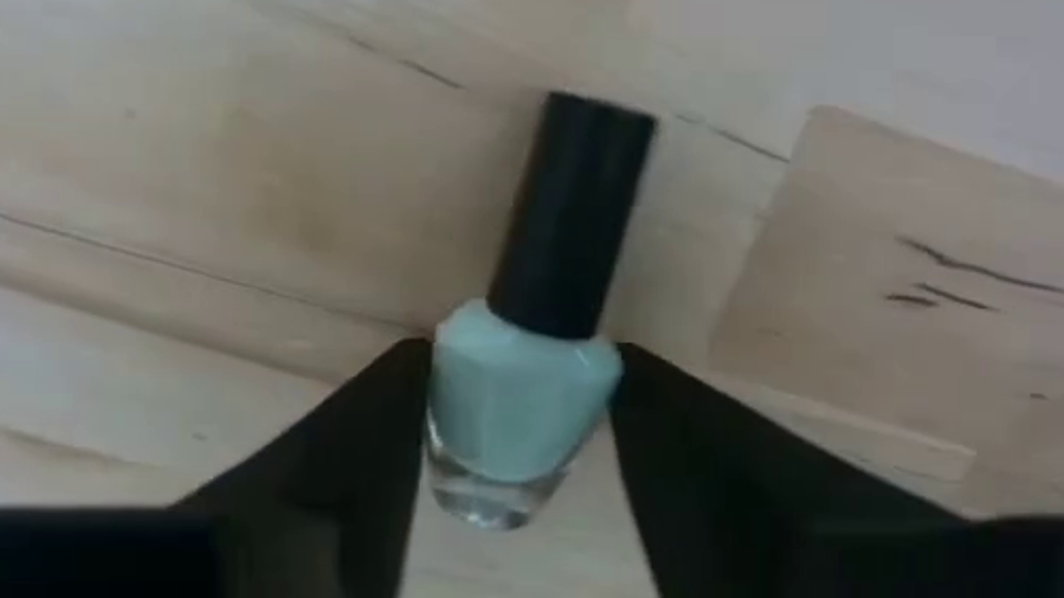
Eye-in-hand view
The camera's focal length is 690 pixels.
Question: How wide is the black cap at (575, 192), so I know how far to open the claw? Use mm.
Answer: 13

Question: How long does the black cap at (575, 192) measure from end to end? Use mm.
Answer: 28

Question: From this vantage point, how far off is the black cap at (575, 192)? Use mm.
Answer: 78

